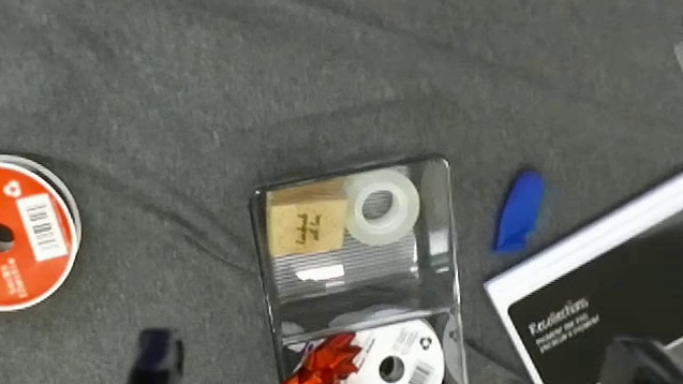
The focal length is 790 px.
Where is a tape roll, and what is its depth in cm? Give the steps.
Location: (377, 231)
Edges: (380, 170), (384, 244)
Apparent size = √((384 - 380)² + (244 - 170)²) = 74 px
Physical size ≈ 5.2 cm
Depth = focal length × physical size / apparent size = 790 × 5.2 / 74 = 55.5 cm
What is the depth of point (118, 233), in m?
0.548
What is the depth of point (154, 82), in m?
0.514
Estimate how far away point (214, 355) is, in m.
0.588
